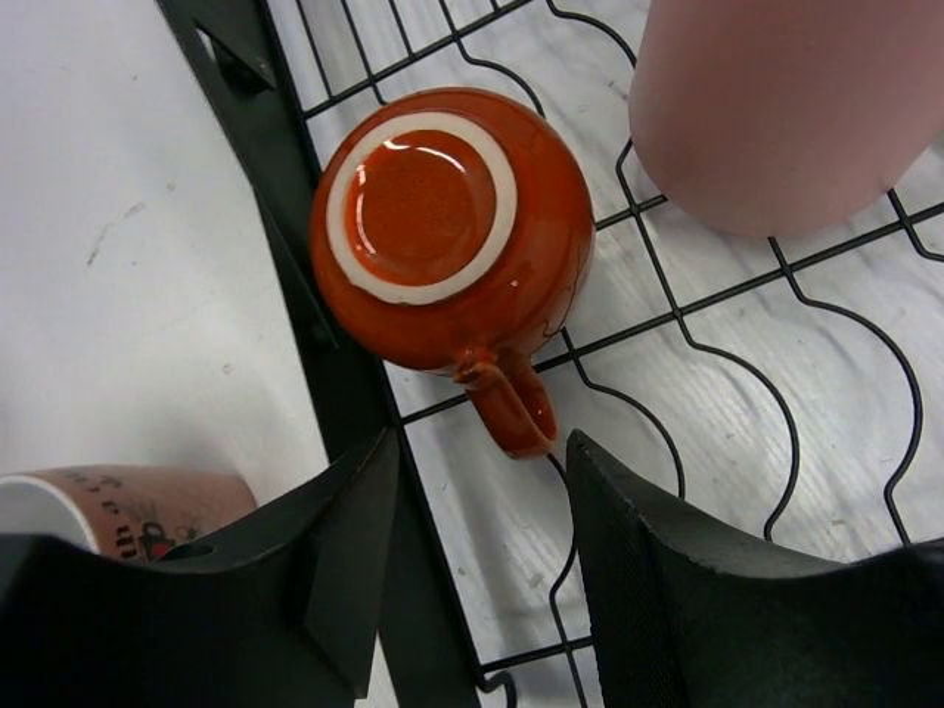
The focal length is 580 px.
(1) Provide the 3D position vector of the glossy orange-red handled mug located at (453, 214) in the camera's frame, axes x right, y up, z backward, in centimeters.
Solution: -0.7, 3.7, -14.3
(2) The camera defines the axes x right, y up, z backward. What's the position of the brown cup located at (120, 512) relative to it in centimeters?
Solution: -11.1, -4.6, -17.5
